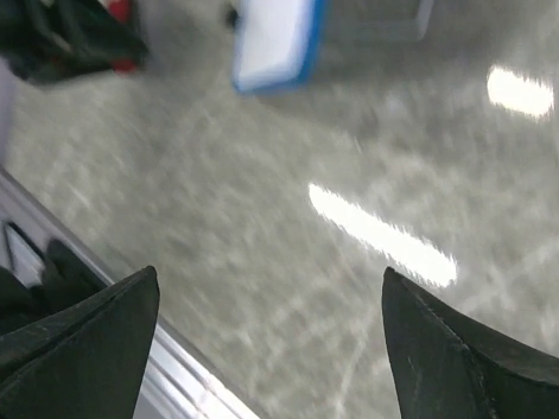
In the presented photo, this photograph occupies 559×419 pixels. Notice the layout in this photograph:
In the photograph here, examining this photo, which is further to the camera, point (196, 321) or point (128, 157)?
point (128, 157)

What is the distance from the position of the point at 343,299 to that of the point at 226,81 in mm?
221

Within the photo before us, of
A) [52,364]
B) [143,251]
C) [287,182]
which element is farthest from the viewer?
[143,251]

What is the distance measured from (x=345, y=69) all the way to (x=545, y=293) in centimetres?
21.0

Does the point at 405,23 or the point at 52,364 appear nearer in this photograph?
the point at 52,364

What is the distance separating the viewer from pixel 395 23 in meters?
0.335

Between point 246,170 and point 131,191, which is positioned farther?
point 131,191

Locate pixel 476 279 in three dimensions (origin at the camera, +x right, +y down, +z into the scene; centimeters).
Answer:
(13.3, 4.7, 31.1)

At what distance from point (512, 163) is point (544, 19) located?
0.087m

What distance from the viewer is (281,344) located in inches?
16.08

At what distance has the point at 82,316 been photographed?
0.334ft

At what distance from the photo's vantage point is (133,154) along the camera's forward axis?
0.511 m

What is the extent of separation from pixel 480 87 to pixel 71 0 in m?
0.320

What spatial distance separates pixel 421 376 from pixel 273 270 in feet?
1.013

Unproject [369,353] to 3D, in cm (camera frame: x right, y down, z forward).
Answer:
(7.0, 11.2, 35.9)

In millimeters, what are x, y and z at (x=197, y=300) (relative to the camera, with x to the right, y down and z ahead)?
(-82, 92, 467)

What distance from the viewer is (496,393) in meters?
0.067

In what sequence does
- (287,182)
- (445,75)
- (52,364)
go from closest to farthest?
(52,364)
(445,75)
(287,182)

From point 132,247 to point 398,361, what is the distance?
1.454 ft

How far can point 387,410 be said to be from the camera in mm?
352

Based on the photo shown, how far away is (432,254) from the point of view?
1.072 feet

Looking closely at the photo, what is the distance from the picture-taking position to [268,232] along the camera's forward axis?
1.345ft

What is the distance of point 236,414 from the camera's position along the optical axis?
44.3 centimetres
